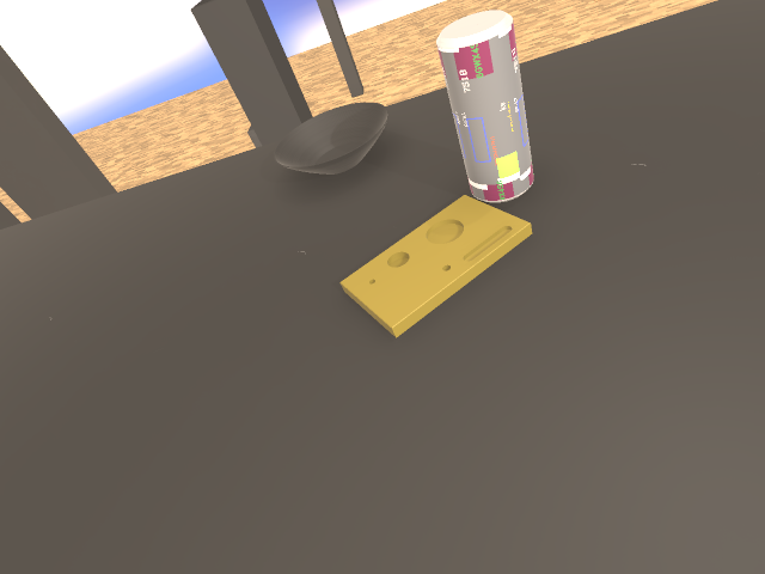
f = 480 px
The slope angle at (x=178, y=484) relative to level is 0°.
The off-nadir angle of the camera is 50°.
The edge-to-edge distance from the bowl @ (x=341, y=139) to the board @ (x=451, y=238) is 0.13 m.
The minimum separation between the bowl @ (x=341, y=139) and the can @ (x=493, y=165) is 0.12 m.
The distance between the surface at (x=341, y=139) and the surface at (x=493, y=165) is 0.25 m.
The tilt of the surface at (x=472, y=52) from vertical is 0°.
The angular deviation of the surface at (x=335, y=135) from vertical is 51°.
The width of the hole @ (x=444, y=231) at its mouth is 0.03 m.
